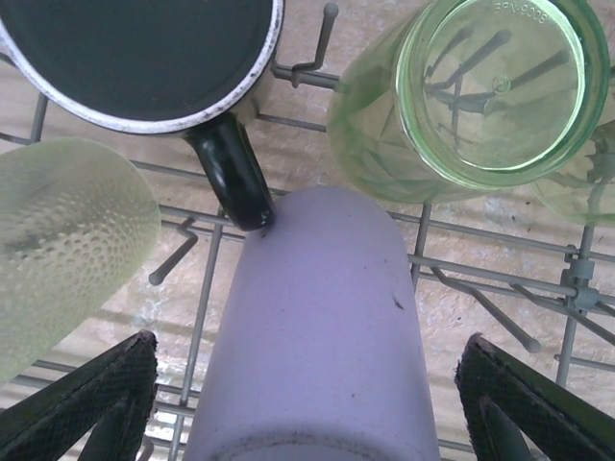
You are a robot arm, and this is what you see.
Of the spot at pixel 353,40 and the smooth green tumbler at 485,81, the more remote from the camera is the spot at pixel 353,40.
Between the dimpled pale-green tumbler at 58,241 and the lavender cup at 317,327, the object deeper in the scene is the dimpled pale-green tumbler.
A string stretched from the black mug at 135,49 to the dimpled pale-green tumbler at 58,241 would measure 72 millimetres.
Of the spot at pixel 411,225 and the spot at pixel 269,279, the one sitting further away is the spot at pixel 411,225.
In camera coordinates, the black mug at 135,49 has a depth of 105 millimetres.
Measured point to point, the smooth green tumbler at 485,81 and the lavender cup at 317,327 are 86 millimetres apart.
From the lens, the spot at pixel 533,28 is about 109 millimetres away.
